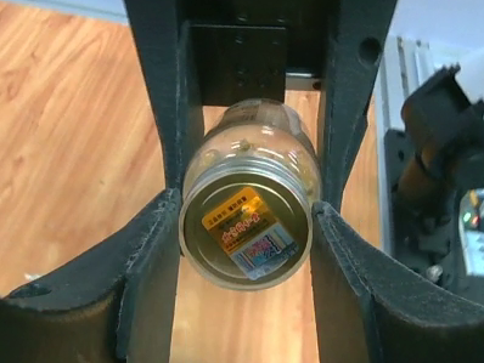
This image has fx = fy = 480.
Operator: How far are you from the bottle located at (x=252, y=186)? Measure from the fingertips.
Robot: About 1.8 centimeters from the bottle located at (x=252, y=186).
